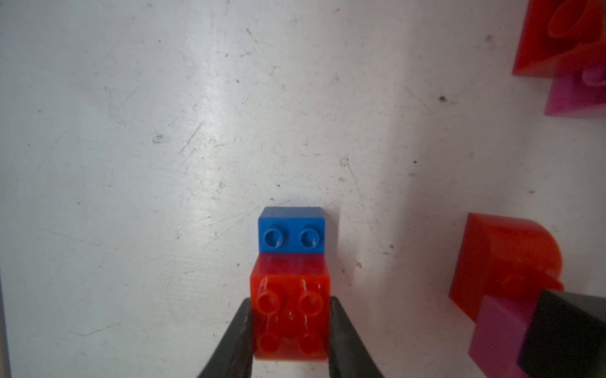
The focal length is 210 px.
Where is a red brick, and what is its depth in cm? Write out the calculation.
Location: (290, 314)
Opposite edges: (252, 306), (329, 306)
Size in the image = 329 - 252 = 77 px
True size ~ 3.1 cm
Distance from the camera = focal length * true size / size in the image = 210 * 3.1 / 77 = 8.5 cm
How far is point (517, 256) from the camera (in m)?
0.095
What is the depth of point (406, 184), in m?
0.116
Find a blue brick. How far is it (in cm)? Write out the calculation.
Location: (292, 232)
Opposite edges: (258, 229), (325, 230)
Size in the image = sqrt((325 - 258)**2 + (230 - 229)**2) = 67 px
True size ~ 3.2 cm
Distance from the camera = focal length * true size / size in the image = 210 * 3.2 / 67 = 10.0 cm
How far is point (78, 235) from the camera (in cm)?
13.0
